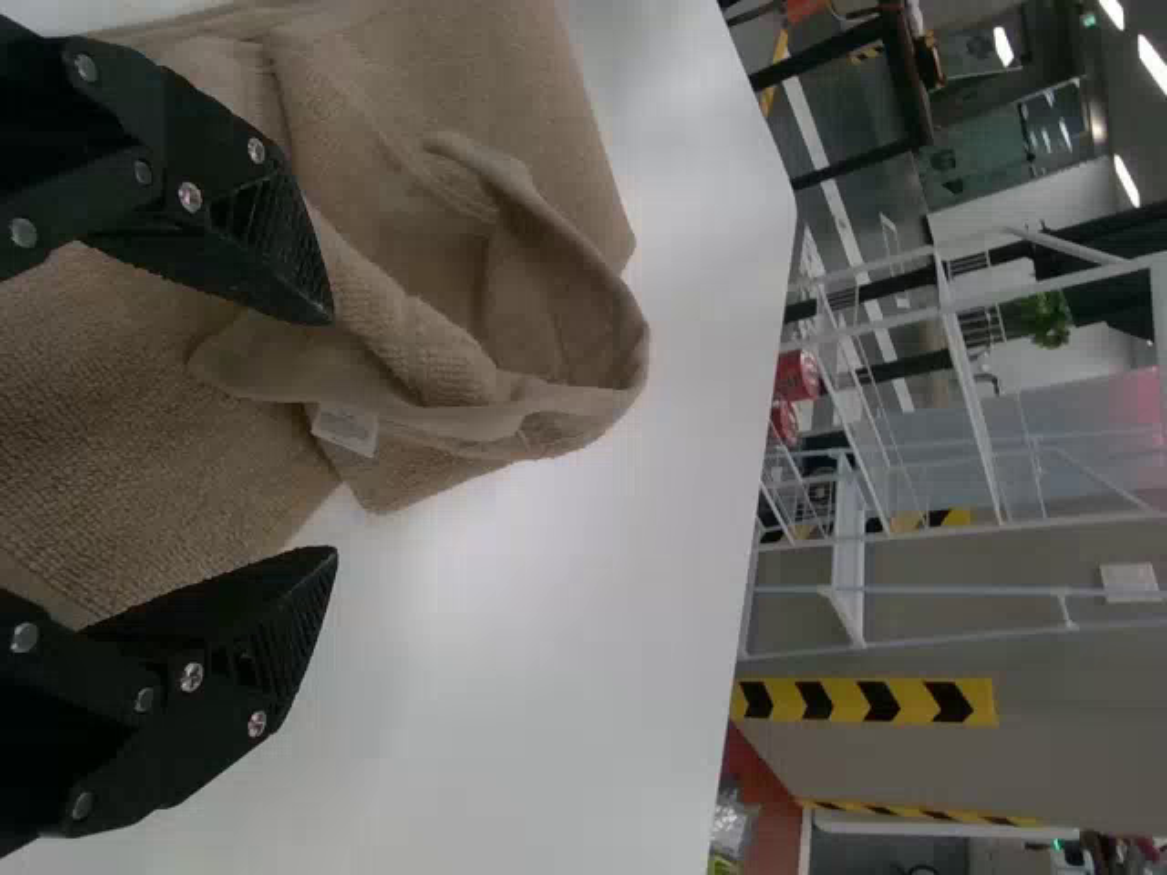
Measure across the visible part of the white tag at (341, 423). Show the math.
Physical size ~ 2.3 cm
Edge pixels: (317, 414), (376, 438)
Apparent size = sqrt((376 - 317)**2 + (438 - 414)**2) = 64 px
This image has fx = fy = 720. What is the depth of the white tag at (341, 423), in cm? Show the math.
Distance = focal length * physical size / apparent size = 720 * 2.3 / 64 = 25.9 cm
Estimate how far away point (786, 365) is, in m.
1.754
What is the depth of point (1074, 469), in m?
2.189
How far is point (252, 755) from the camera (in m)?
0.235
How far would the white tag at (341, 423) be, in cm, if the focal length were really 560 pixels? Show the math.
Distance = focal length * physical size / apparent size = 560 * 2.3 / 64 = 20.1 cm
